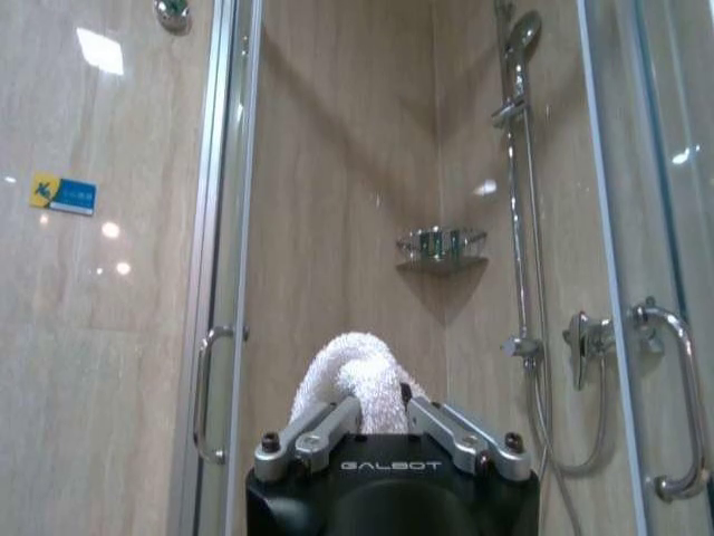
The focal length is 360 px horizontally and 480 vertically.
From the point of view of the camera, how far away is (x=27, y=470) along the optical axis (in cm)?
79.0

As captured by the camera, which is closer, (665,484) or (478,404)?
(665,484)

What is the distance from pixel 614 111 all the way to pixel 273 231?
2.930 feet

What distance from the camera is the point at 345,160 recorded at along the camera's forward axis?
4.179ft

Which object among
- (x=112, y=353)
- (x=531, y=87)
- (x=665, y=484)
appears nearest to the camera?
(x=665, y=484)

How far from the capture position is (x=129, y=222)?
3.119ft

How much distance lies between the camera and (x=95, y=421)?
85.1 centimetres

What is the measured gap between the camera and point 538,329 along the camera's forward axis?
0.981 metres

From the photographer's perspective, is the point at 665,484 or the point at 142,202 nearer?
the point at 665,484

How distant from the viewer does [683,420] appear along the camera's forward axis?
1.226 feet

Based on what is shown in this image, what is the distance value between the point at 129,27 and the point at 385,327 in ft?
3.335

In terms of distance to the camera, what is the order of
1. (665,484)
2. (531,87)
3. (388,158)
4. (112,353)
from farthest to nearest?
(388,158)
(531,87)
(112,353)
(665,484)

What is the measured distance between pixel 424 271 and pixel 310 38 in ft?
2.469

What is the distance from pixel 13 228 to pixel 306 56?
907 millimetres

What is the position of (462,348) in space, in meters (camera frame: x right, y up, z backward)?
(0.343, -0.188, -1.219)

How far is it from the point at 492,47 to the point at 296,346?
100.5 centimetres

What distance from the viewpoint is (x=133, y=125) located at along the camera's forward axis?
992mm

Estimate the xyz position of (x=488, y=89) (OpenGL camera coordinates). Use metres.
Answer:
(0.441, 0.479, -1.248)

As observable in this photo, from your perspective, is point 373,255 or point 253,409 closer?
point 253,409

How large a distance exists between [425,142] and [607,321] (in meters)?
0.853

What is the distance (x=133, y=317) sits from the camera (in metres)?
0.919

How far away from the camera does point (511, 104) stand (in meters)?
1.115

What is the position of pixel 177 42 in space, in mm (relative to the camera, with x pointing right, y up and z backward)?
(-553, 524, -1085)
